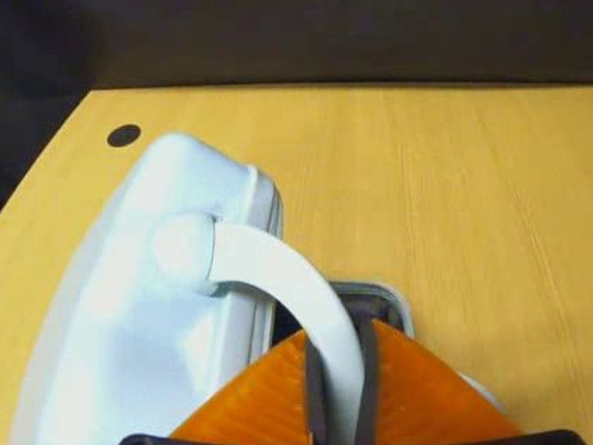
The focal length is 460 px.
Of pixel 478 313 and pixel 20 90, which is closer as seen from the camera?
pixel 478 313

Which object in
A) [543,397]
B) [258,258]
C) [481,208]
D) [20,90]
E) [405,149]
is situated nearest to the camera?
[258,258]

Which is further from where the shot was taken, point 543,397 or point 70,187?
point 70,187

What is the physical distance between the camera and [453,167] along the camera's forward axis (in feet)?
1.72

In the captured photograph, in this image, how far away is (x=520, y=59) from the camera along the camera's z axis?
57.9 cm

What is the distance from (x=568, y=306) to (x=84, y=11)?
0.78m

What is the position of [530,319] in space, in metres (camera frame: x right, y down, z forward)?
(0.217, 0.115, 0.381)

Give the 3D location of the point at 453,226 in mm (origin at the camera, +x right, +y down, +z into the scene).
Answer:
(170, 9, 468)

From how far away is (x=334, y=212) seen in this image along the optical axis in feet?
1.65

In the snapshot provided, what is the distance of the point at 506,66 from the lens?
59.5 cm

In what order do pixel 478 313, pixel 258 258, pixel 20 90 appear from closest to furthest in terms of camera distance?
1. pixel 258 258
2. pixel 478 313
3. pixel 20 90

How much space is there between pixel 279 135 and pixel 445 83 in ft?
0.93

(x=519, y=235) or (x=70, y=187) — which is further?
(x=70, y=187)

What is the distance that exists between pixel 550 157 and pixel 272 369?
532mm

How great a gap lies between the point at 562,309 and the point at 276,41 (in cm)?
54.3

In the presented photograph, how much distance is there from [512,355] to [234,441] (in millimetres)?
350

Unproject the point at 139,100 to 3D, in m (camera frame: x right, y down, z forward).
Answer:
(-0.271, -0.222, 0.702)

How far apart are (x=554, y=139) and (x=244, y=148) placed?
0.43m

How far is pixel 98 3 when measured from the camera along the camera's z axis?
0.56 m

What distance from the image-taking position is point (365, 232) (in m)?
0.48

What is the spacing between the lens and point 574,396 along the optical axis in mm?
320

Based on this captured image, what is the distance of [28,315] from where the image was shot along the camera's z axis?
0.44 metres

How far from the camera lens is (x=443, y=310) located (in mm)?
405
